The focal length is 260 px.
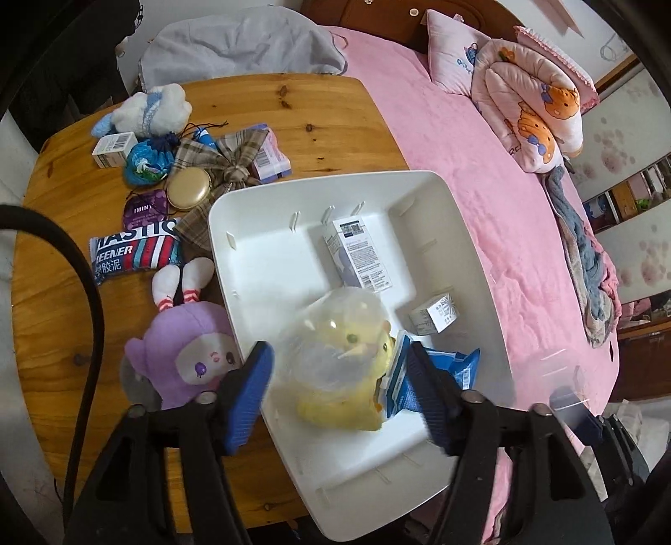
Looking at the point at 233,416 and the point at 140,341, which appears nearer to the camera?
the point at 233,416

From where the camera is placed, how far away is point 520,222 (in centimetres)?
61.8

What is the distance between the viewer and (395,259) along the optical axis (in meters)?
0.29

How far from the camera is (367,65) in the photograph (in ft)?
1.88

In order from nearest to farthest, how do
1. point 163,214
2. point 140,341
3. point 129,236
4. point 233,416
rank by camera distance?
point 233,416
point 140,341
point 129,236
point 163,214

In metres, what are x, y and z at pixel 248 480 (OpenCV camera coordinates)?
(-0.091, 0.204, 0.192)

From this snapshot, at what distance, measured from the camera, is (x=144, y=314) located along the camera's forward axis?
0.665ft

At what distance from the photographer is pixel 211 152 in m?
0.24

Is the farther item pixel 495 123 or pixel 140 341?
pixel 495 123

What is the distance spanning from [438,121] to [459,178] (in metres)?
0.21

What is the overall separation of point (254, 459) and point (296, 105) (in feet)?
1.50

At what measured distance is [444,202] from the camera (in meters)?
0.26

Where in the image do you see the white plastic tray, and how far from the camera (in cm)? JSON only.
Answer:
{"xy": [269, 251], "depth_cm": 25.3}

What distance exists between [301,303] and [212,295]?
0.09m

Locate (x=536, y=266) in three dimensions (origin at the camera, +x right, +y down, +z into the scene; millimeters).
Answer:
(595, -41, 599)

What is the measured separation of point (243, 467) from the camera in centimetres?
19.5

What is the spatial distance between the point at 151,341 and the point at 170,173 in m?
0.19

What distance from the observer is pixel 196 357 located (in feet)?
0.50
